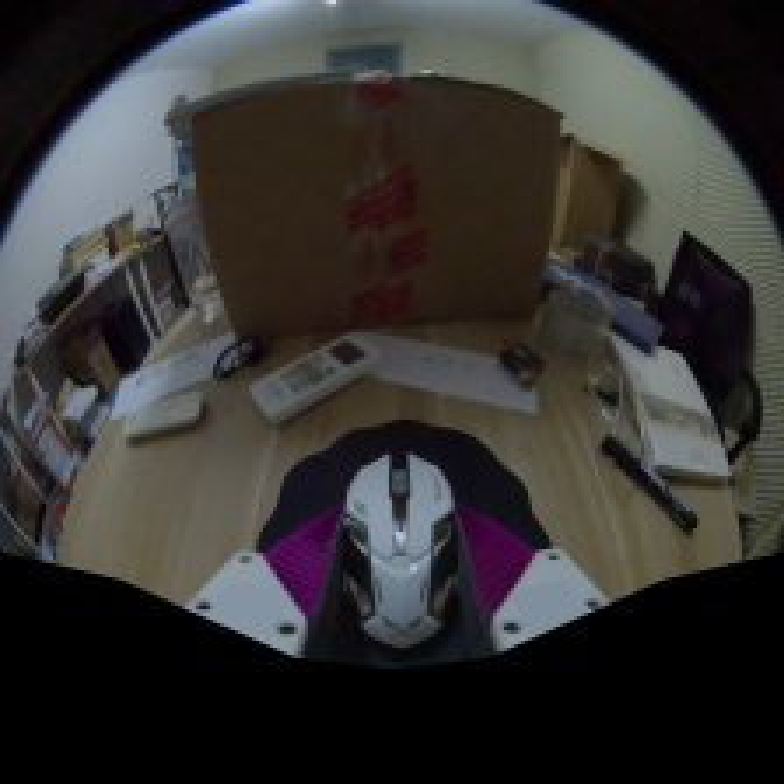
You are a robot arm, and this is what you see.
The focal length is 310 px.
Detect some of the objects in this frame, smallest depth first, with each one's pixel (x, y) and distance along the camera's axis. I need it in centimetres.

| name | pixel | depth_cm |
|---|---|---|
| large cardboard box | [327, 204] | 26.2 |
| white remote control | [176, 411] | 26.2 |
| white remote control | [285, 393] | 27.5 |
| clear plastic container | [183, 225] | 31.6 |
| clear plastic container | [575, 320] | 31.7 |
| white paper sheet | [435, 369] | 32.0 |
| small black object | [239, 355] | 33.2 |
| white paper sheet | [187, 369] | 33.4 |
| blue box | [631, 323] | 35.7 |
| large cardboard box | [589, 173] | 113.9 |

